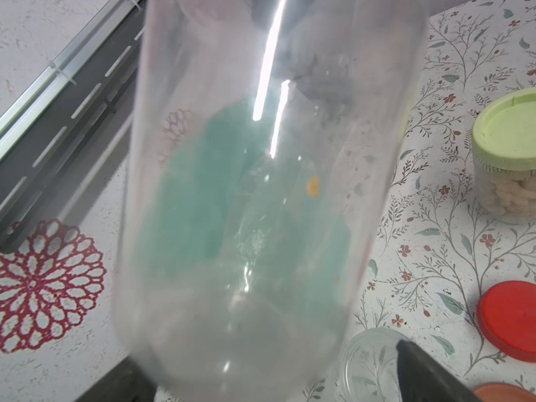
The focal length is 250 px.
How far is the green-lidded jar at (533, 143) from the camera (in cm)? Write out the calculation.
Real size ≈ 13.0 cm
Opposite edges: (533, 87), (533, 220)
Size in the image = 220 - 87 = 133 px
Distance from the camera = focal length * real size / size in the image = 250 * 13.0 / 133 = 24.4 cm
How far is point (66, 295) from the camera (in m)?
0.441
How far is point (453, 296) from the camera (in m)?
0.311
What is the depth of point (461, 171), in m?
0.377
